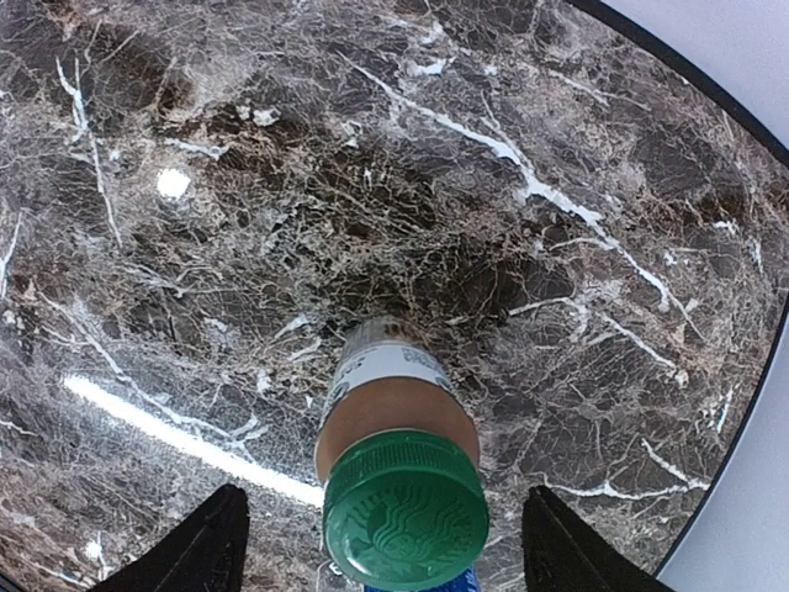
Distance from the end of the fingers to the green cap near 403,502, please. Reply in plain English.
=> Measured at the fingertips, my distance to the green cap near 403,502 is 0.5 in.
